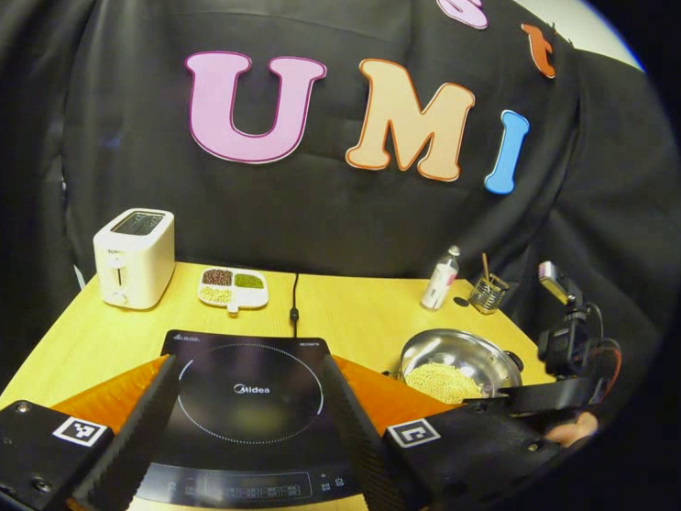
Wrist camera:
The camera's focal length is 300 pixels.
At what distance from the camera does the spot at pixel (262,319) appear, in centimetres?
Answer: 57.2
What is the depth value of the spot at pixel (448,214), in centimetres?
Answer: 81.5
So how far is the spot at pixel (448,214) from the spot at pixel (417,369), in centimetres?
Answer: 50.5
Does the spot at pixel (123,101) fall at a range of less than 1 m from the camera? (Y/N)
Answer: Y
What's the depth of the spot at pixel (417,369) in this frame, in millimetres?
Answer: 506
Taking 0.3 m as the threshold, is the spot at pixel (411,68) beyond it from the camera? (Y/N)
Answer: Y
